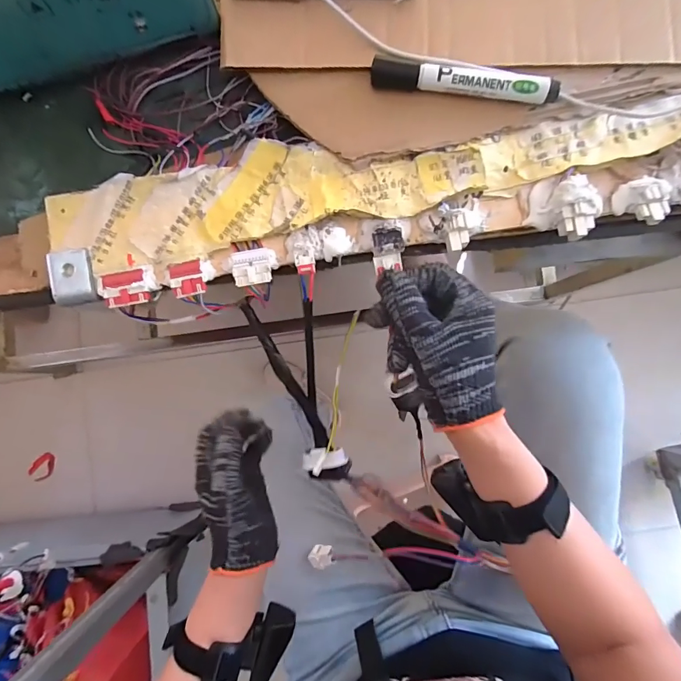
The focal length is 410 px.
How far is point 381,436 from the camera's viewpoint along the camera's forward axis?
1072 millimetres

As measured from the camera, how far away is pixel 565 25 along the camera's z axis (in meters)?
0.300

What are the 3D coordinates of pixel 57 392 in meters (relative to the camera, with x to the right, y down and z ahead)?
(-0.735, 0.134, 1.051)

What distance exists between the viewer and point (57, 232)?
0.306 meters

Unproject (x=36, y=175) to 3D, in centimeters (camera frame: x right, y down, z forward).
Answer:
(-24.6, -13.3, 32.7)

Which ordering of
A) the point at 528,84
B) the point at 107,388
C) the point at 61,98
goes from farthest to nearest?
the point at 107,388, the point at 61,98, the point at 528,84

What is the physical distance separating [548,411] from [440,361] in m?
0.158

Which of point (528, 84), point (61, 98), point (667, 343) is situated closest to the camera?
point (528, 84)

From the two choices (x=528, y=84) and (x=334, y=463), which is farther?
(x=334, y=463)

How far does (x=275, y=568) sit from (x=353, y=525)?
0.112 metres

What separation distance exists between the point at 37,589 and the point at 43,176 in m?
0.993

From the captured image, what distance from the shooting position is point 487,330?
0.933ft

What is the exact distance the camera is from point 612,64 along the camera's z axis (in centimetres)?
29.7

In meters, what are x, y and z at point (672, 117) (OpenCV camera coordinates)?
(0.240, -0.161, 0.293)

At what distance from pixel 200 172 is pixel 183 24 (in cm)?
11.5

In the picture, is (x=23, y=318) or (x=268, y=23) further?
(x=23, y=318)

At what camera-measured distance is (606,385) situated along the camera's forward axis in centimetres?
37.0

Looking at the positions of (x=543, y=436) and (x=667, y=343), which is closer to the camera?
(x=543, y=436)

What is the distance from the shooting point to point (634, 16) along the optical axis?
29.9 centimetres

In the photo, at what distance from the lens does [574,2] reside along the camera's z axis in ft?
0.990

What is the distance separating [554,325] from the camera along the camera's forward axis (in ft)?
1.231

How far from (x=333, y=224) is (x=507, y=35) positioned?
191 millimetres

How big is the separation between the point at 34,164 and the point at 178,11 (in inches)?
6.50
